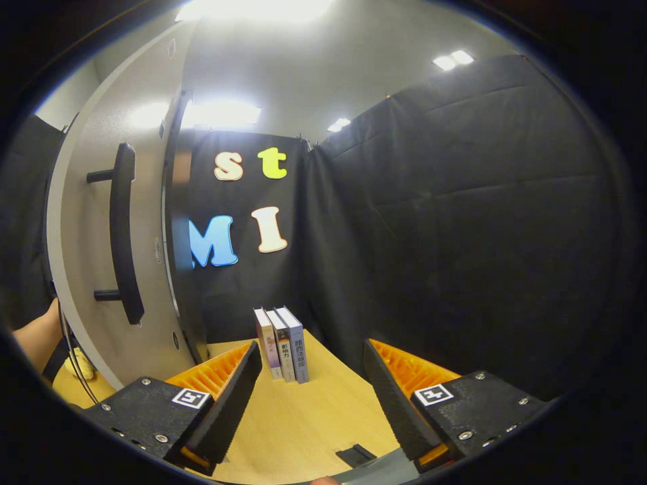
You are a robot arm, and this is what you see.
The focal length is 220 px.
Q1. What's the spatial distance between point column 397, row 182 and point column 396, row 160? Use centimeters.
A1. 3.8 cm

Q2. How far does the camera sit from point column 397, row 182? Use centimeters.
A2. 29.2 cm

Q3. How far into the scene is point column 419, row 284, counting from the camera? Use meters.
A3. 0.279 m

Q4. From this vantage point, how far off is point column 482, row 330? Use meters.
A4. 0.194 m

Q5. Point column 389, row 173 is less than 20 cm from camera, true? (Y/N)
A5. N

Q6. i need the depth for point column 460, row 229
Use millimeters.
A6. 223 mm

